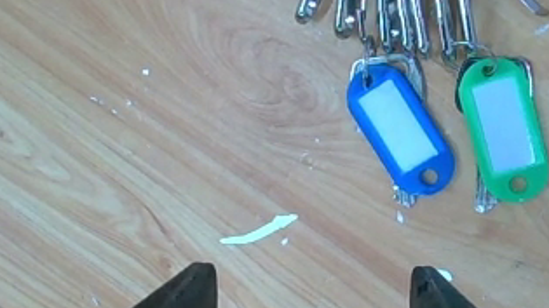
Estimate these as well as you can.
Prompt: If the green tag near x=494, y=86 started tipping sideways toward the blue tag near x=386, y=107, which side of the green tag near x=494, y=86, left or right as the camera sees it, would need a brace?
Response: Left

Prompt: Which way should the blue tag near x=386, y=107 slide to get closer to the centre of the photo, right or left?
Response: Left

